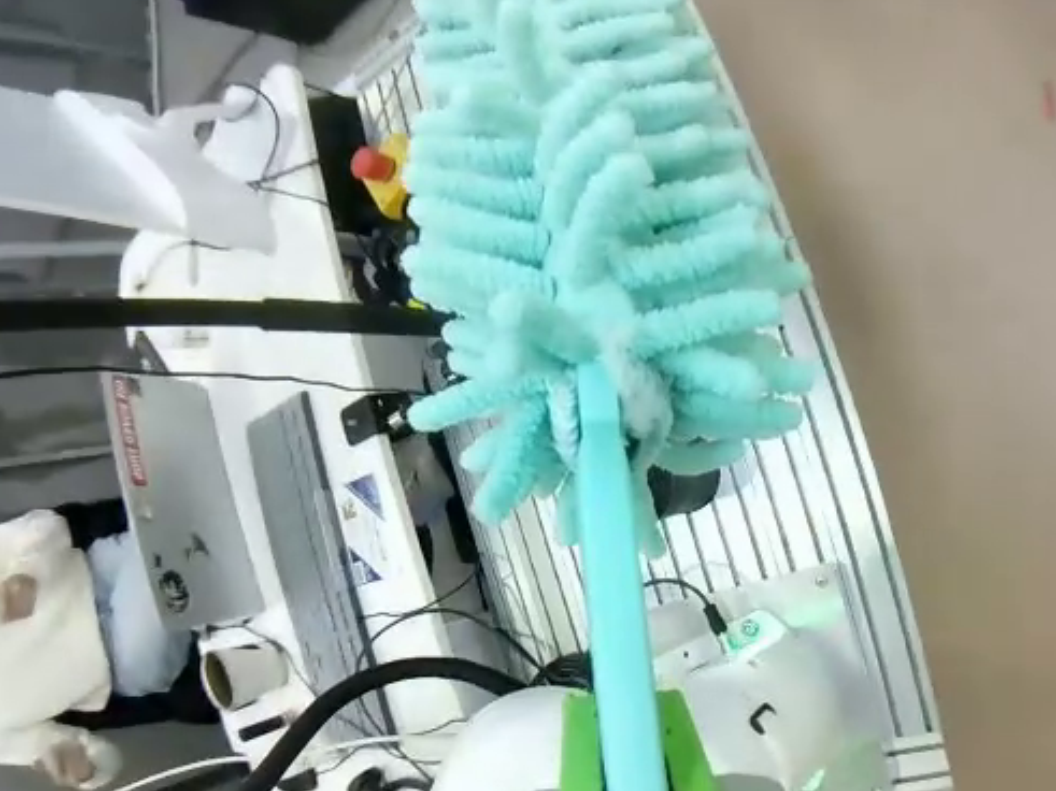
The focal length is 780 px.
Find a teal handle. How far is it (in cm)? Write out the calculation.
Pixel: (620, 643)
Opposite edges: (594, 689), (654, 682)
Apparent size = √((654 - 594)² + (689 - 682)²) = 60 px
True size ≈ 1.0 cm
Depth = focal length · true size / apparent size = 780 · 1.0 / 60 = 13.0 cm
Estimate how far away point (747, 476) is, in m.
0.723
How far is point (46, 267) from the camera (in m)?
2.242
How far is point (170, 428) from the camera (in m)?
0.899
